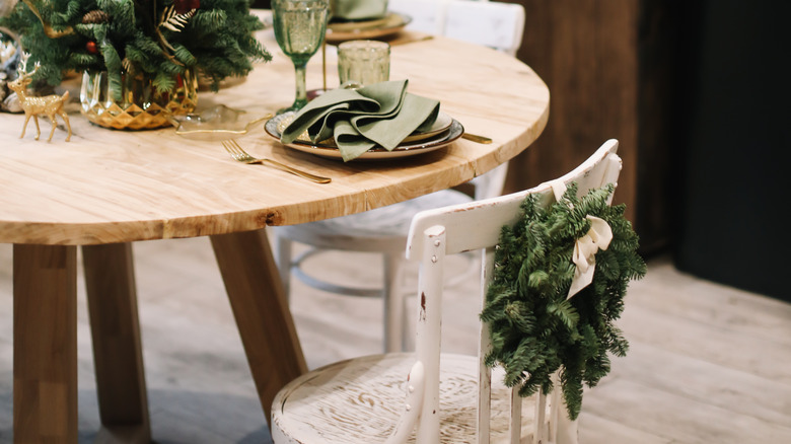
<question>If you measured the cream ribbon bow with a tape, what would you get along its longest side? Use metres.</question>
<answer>0.13 m</answer>
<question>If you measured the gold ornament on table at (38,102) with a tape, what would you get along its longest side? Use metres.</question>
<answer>0.14 m</answer>
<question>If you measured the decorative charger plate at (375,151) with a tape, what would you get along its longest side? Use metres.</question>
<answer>0.28 m</answer>
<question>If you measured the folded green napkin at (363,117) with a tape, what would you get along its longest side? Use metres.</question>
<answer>0.23 m</answer>
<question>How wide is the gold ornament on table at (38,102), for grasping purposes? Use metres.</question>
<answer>0.07 m</answer>
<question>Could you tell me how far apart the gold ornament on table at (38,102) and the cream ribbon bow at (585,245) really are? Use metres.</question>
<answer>0.88 m</answer>
